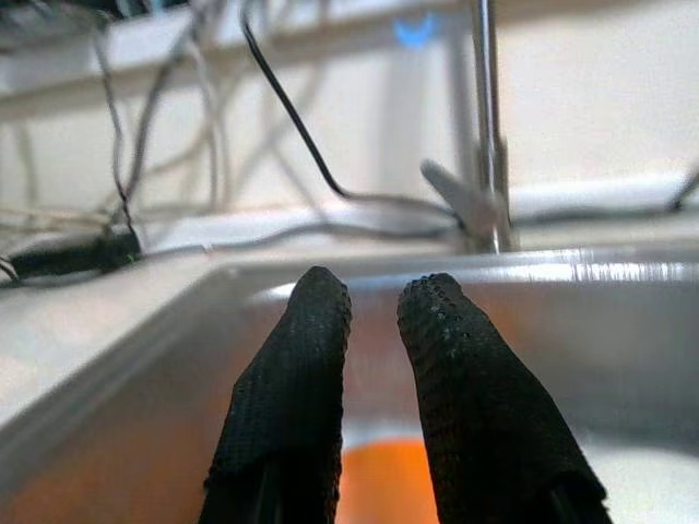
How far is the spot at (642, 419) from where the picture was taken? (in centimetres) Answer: 33.3 cm
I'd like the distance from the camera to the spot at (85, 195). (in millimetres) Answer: 536 mm
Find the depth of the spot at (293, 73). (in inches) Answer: 16.8 in
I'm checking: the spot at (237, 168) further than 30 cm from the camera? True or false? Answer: true
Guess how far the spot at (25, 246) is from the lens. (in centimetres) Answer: 57.8 cm
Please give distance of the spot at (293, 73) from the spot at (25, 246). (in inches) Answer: 17.5 in
